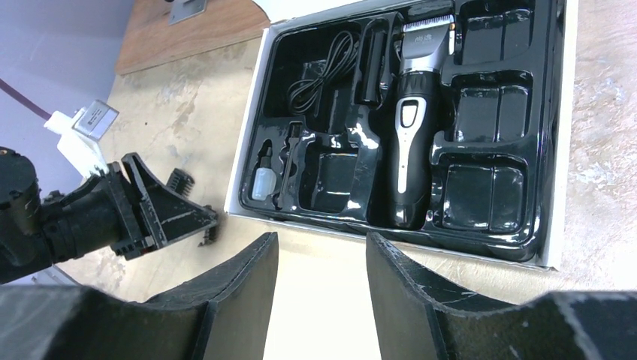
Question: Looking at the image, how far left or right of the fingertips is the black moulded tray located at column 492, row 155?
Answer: Should be 4.5 inches to the right.

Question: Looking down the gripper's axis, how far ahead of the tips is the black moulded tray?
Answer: About 3.1 inches along the axis.

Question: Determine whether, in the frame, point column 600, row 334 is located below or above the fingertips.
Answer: Point column 600, row 334 appears below the fingertips in the frame.

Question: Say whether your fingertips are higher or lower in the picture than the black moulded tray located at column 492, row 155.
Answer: In the picture, the fingertips appear lower than the black moulded tray located at column 492, row 155.

